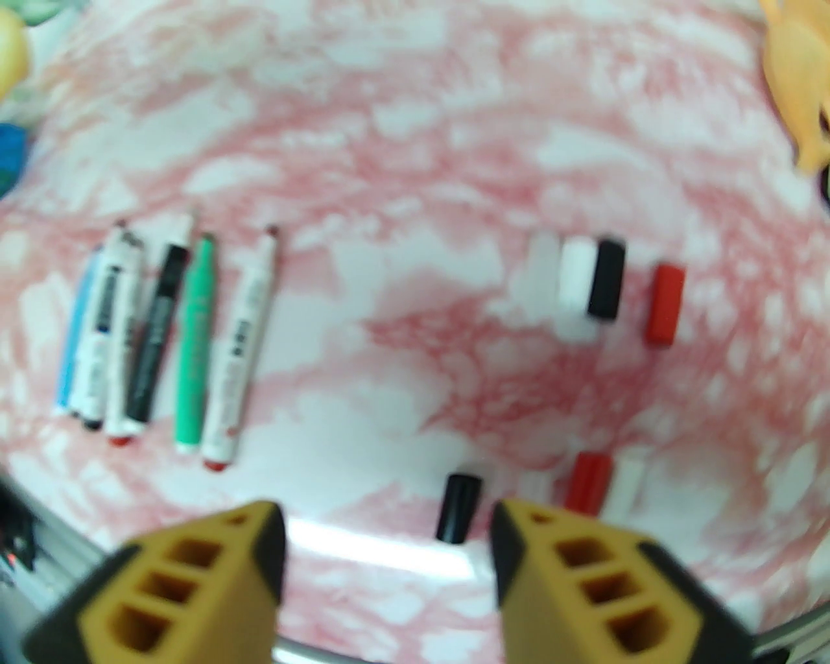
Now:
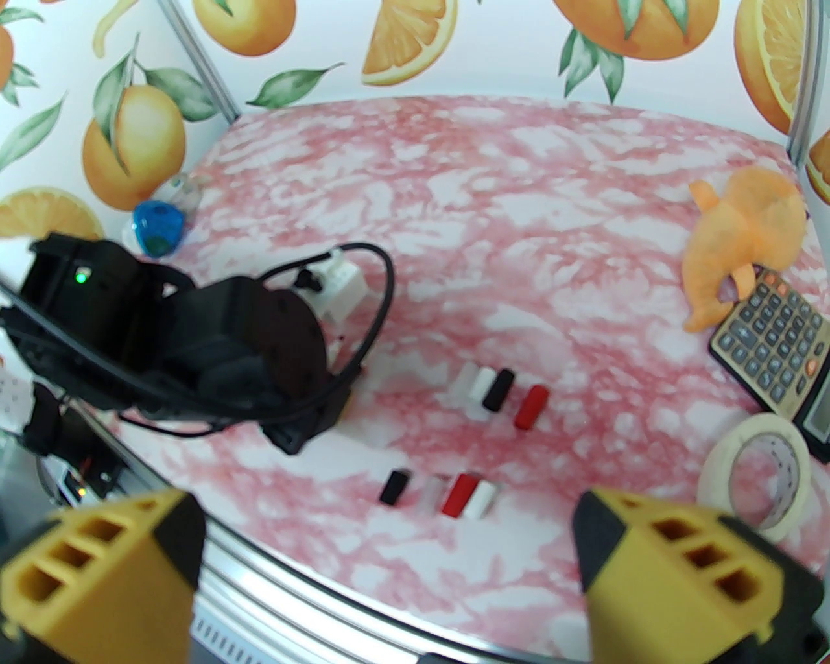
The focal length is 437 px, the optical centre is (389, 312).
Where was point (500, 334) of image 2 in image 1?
[569, 174]
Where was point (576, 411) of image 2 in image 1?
[718, 299]
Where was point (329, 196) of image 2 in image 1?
[211, 27]
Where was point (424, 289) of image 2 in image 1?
[405, 114]
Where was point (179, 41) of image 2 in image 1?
out of view
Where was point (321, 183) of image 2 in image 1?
[197, 17]
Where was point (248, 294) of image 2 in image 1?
moved
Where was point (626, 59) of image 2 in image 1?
out of view
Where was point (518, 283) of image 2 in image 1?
[567, 90]
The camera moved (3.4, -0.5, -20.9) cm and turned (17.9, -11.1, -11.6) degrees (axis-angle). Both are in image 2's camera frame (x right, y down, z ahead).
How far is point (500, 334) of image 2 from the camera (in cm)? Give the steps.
In image 1: (569, 174)
Lens distortion: too large to triangulate
Depth by eye ~ 39.8 cm
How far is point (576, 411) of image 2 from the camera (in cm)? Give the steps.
In image 1: (718, 299)
Lens distortion: too large to triangulate
Depth by eye ~ 33.4 cm
